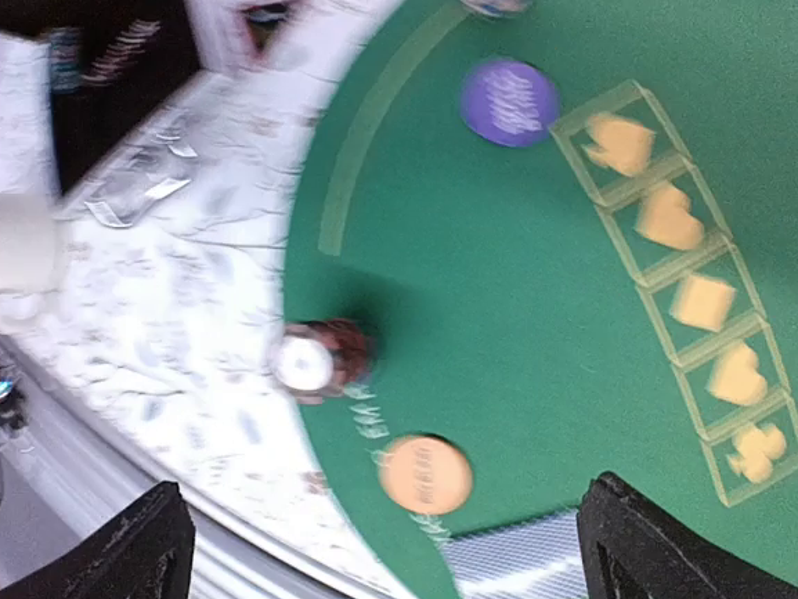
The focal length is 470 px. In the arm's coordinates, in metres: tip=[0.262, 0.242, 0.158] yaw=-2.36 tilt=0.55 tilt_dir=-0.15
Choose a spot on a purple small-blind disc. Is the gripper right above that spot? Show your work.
Purple small-blind disc: at (508, 101)
Spot straight below the gripper: (484, 365)
Error right in the image ≈ 0.016 m
Error up in the image ≈ 0.134 m
Image right, in the arm's axes = (cos(yaw), sin(yaw)) = (cos(-2.36), sin(-2.36)) = (-0.710, -0.704)
Image up, in the arm's axes = (-sin(yaw), cos(yaw)) = (0.704, -0.710)
Move = error right × image right + error up × image up = 0.016 × (-0.710, -0.704) + 0.134 × (0.704, -0.710) = (0.083, -0.106) m
New position = tip + move = (0.262, 0.242) + (0.083, -0.106) = (0.345, 0.136) m
Distance to move = √(0.083² + (-0.106)²) = 0.135 m
Lined up (within 0.02 m)? 0.135 ≥ 0.02, so no
